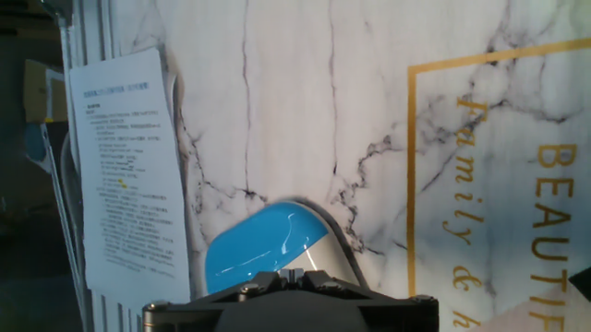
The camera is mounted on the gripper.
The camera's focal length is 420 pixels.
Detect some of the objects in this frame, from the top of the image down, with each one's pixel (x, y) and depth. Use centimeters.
- cardboard box: [44, 100]; 154.4 cm
- blue and white case: [287, 234]; 32.6 cm
- white printed paper: [135, 240]; 49.3 cm

